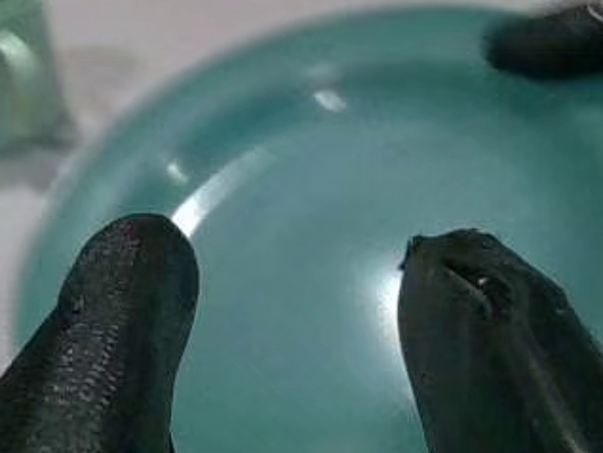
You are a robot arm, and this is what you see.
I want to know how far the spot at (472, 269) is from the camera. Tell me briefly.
8.3 cm from the camera.
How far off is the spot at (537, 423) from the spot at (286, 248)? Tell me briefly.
approx 21.3 cm
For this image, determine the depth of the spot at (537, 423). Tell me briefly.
Around 6.6 cm.
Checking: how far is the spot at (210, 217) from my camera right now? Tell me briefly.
29.7 cm.
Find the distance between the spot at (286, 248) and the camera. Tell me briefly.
27.7 cm.
